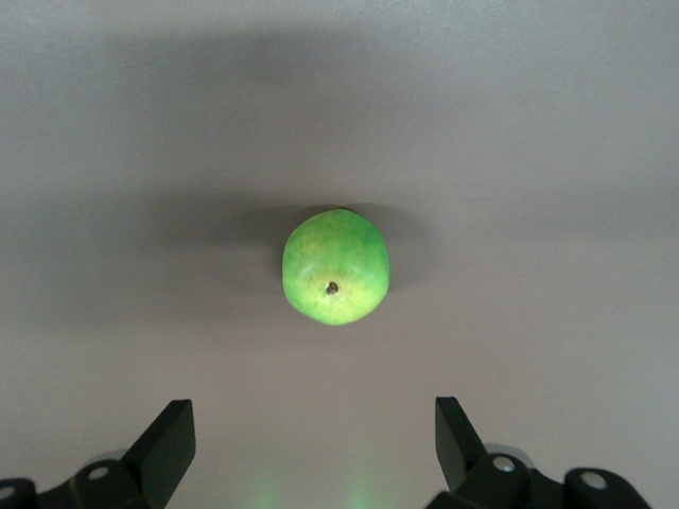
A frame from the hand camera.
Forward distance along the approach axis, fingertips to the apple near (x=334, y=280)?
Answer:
11.0 centimeters
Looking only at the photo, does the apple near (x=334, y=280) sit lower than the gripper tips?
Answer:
no
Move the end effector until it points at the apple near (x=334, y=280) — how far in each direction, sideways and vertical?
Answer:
0.7 centimeters right / 3.1 centimeters up
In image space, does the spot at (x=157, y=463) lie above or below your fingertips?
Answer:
below
